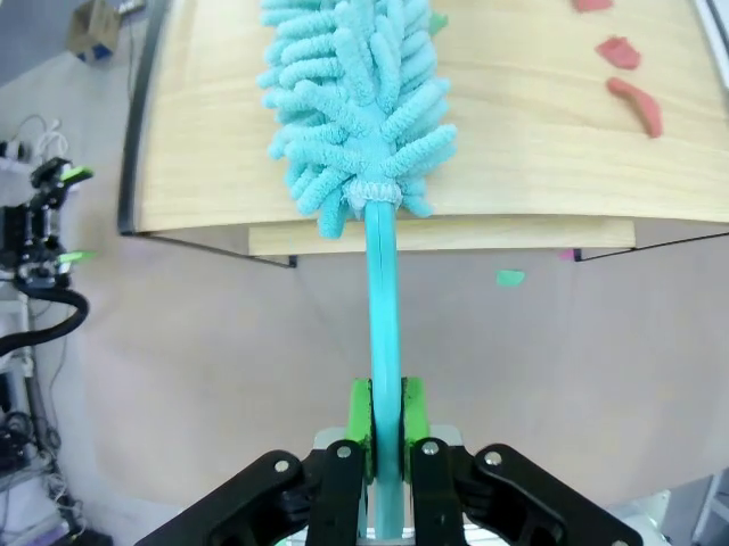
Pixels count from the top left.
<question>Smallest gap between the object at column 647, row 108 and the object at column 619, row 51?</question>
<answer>about 0.01 m</answer>
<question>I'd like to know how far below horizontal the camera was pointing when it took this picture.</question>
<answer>about 85°</answer>
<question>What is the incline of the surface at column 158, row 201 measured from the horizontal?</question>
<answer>about 0°</answer>
